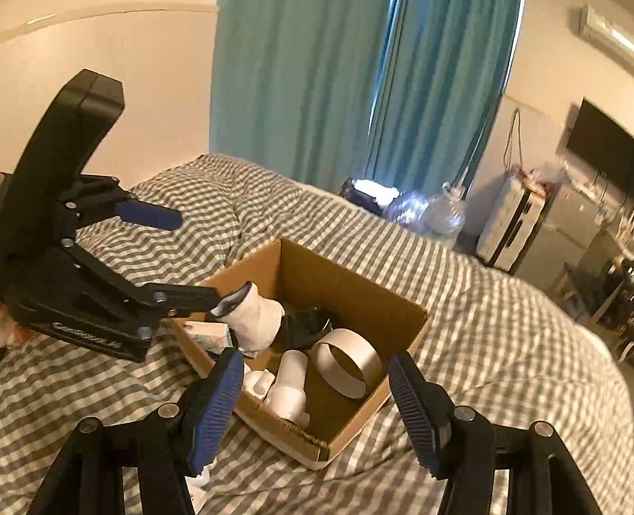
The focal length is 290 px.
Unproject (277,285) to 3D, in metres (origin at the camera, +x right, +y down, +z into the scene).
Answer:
(-0.058, 0.040, 0.415)

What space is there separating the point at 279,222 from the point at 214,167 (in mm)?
312

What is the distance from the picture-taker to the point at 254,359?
341 mm

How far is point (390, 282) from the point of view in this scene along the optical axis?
17.16 inches

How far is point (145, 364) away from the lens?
29.2cm

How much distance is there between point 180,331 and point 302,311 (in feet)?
0.531

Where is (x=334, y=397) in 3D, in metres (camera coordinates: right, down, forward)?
(0.022, 0.166, 0.319)

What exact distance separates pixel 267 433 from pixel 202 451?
0.190 meters

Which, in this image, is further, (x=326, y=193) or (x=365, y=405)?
(x=326, y=193)

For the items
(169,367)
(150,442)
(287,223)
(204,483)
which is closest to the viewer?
(150,442)

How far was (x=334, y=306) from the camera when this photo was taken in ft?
1.252

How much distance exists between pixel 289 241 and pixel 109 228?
1.161 feet

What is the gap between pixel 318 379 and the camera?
33.7 centimetres

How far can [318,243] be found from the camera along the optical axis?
1.552ft

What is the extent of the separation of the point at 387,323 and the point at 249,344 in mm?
170

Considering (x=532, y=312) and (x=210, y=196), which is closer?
(x=532, y=312)

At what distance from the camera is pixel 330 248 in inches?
18.55

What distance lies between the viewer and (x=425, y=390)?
0.273ft

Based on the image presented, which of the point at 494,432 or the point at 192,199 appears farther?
the point at 192,199

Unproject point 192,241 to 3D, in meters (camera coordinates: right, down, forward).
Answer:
(-0.203, -0.028, 0.443)

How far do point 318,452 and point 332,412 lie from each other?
0.126 m

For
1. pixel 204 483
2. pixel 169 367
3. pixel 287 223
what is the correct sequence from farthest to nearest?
pixel 287 223 > pixel 169 367 > pixel 204 483

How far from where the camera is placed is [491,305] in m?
0.389
